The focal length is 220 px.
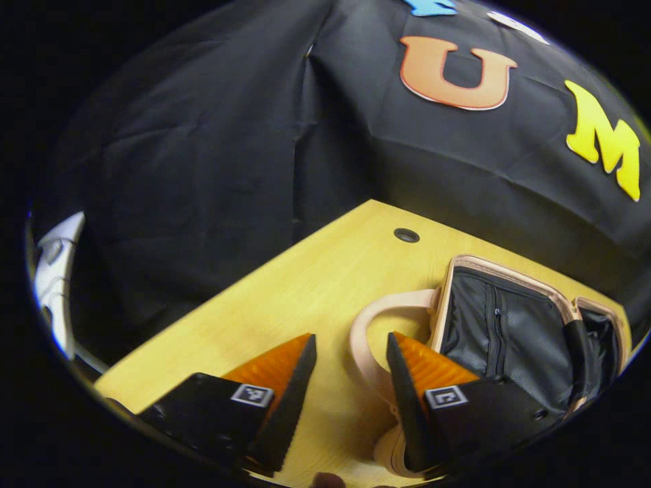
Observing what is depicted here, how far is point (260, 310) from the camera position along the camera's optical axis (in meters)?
0.18

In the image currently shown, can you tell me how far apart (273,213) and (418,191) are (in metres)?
0.36

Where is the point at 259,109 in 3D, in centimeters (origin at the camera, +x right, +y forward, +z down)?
(-16.3, 37.6, -33.6)

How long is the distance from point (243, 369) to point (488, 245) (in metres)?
0.51

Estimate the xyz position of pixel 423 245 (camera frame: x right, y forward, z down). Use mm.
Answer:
(165, 336, 3)

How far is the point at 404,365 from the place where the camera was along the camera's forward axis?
0.289ft

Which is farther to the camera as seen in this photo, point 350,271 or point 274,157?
point 274,157

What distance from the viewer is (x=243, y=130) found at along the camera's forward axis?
0.39m

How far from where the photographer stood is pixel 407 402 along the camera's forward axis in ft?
0.20

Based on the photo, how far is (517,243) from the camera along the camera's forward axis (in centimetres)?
36.4

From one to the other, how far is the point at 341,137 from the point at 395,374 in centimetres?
53.7

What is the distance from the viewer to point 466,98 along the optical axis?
284mm

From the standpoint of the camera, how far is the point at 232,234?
1.639 feet

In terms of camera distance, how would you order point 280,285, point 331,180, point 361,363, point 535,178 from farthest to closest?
point 331,180, point 535,178, point 280,285, point 361,363

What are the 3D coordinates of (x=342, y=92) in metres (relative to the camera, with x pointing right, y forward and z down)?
(0.020, 0.403, -0.422)

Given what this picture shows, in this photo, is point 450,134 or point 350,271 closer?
point 350,271

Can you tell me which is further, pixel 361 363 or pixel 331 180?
pixel 331 180

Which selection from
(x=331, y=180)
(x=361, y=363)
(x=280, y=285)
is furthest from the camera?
(x=331, y=180)

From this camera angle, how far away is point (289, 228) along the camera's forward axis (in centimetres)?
56.7

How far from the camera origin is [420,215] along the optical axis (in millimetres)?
486

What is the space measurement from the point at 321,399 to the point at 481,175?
20.27 inches

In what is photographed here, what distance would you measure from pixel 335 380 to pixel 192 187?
47.0cm

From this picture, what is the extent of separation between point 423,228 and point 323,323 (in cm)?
31.8
